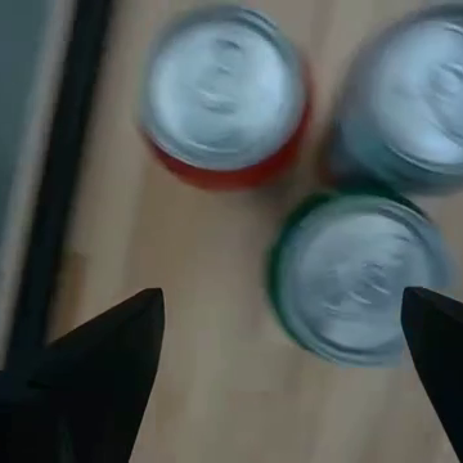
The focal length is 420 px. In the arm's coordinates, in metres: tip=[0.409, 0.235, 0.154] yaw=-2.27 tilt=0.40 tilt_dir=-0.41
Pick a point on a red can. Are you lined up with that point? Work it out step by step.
Red can: at (226, 89)
Spot straight below the gripper: (282, 298)
Offset right in the picture ≈ -0.017 m
Offset up in the picture ≈ 0.065 m
Picture right, in the arm's axes = (cos(yaw), sin(yaw)) = (cos(-2.27), sin(-2.27)) = (-0.644, -0.765)
Picture up, in the arm's axes = (-sin(yaw), cos(yaw)) = (0.765, -0.644)
Move = offset right · picture right + offset up · picture up = -0.017 · (-0.644, -0.765) + 0.065 · (0.765, -0.644) = (0.061, -0.029) m
Goal = tip + move = (0.409, 0.235) + (0.061, -0.029) = (0.470, 0.206) m
Length of the move = √(0.061² + (-0.029)²) = 0.068 m
Lined up (within 0.02 m)? 0.068 ≥ 0.02, so no
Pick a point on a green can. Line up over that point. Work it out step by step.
Green can: at (360, 278)
Spot straight below the gripper: (282, 298)
Offset right in the picture ≈ 0.024 m
Offset up in the picture ≈ 0.006 m
Picture right, in the arm's axes = (cos(yaw), sin(yaw)) = (cos(-2.27), sin(-2.27)) = (-0.644, -0.765)
Picture up, in the arm's axes = (-sin(yaw), cos(yaw)) = (0.765, -0.644)
Move = offset right · picture right + offset up · picture up = 0.024 · (-0.644, -0.765) + 0.006 · (0.765, -0.644) = (-0.011, -0.022) m
Goal = tip + move = (0.409, 0.235) + (-0.011, -0.022) = (0.398, 0.213) m
Length of the move = √((-0.011)² + (-0.022)²) = 0.025 m
Lined up before the move (within 0.02 m)? 0.025 ≥ 0.02, so no
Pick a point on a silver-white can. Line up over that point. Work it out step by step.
Silver-white can: at (444, 89)
Spot straight below the gripper: (282, 298)
Offset right in the picture ≈ 0.050 m
Offset up in the picture ≈ 0.064 m
Picture right, in the arm's axes = (cos(yaw), sin(yaw)) = (cos(-2.27), sin(-2.27)) = (-0.644, -0.765)
Picture up, in the arm's axes = (-sin(yaw), cos(yaw)) = (0.765, -0.644)
Move = offset right · picture right + offset up · picture up = 0.050 · (-0.644, -0.765) + 0.064 · (0.765, -0.644) = (0.017, -0.079) m
Goal = tip + move = (0.409, 0.235) + (0.017, -0.079) = (0.426, 0.156) m
Length of the move = √(0.017² + (-0.079)²) = 0.081 m
Lined up before the move (within 0.02 m)? 0.081 ≥ 0.02, so no
